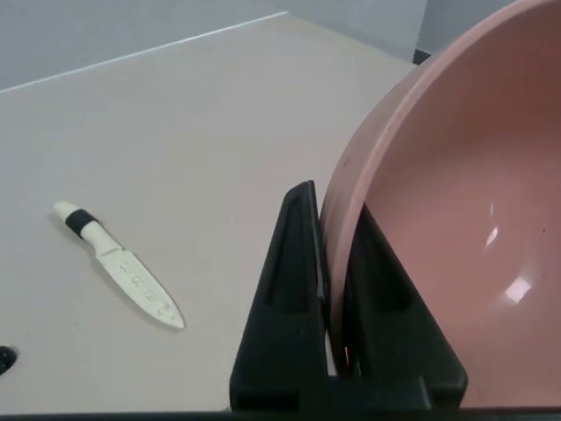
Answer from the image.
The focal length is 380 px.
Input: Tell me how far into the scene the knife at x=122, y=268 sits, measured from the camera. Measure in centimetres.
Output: Around 34 cm
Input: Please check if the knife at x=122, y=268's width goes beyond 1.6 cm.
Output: Yep
